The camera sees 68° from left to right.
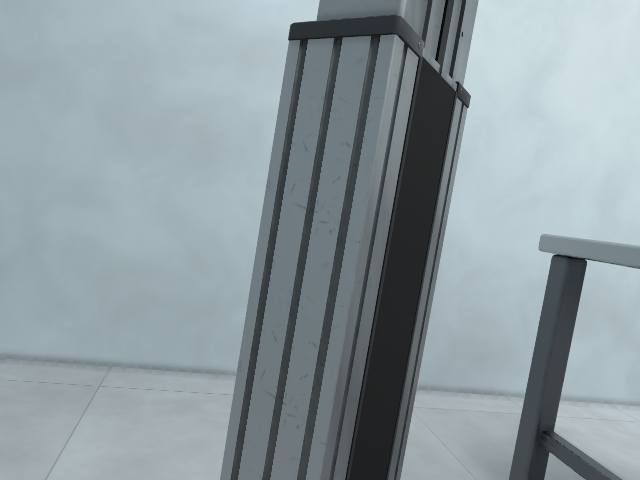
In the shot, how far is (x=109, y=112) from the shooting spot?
1804 mm

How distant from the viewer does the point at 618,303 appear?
241.1 centimetres

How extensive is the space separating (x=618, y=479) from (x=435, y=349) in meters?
1.151

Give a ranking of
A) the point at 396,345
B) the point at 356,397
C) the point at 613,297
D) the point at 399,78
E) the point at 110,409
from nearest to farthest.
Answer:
the point at 399,78 → the point at 356,397 → the point at 396,345 → the point at 110,409 → the point at 613,297

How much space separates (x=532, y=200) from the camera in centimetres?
224.4

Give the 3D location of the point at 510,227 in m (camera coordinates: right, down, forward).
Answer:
(0.891, -0.058, 2.232)

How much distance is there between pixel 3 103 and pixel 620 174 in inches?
106.02

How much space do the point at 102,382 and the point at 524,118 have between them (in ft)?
6.855

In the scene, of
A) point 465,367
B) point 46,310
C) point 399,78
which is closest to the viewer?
point 399,78

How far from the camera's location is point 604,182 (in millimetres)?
2323

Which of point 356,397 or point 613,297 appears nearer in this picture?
point 356,397

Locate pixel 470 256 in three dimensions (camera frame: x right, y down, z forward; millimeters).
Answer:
(694, 76, 2200)

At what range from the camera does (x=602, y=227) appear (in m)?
2.346

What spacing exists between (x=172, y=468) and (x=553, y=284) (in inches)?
44.57

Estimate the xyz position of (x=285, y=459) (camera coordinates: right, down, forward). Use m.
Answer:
(-0.030, 0.191, 0.415)

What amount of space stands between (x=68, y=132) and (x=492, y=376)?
2.119 meters

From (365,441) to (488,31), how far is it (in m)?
2.111

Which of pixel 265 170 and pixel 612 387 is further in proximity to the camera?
pixel 612 387

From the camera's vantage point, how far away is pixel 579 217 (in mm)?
2311

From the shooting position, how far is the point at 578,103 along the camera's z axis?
2248mm

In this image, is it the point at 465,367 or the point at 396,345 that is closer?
the point at 396,345

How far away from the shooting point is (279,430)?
0.420 meters

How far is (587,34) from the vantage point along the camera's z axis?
222.3cm
